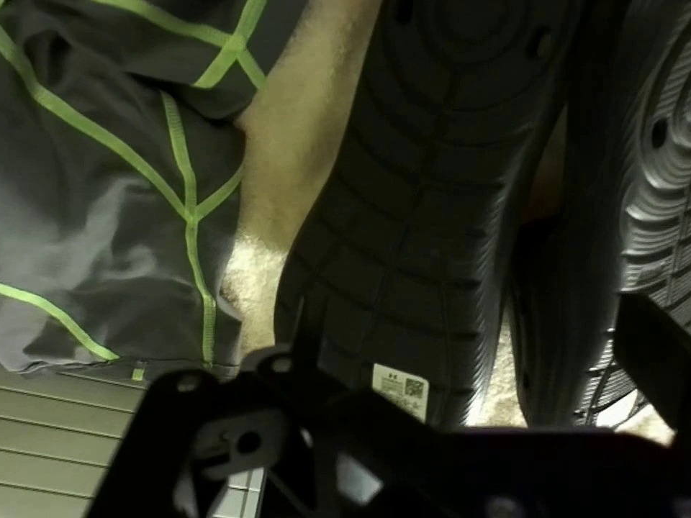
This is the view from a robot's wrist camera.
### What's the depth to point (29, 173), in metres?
0.241 metres

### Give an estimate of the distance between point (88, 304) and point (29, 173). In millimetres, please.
111 millimetres

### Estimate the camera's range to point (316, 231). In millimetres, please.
249 millimetres

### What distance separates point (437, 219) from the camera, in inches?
8.6 inches

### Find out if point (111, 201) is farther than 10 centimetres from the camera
Yes

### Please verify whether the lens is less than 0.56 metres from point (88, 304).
Yes

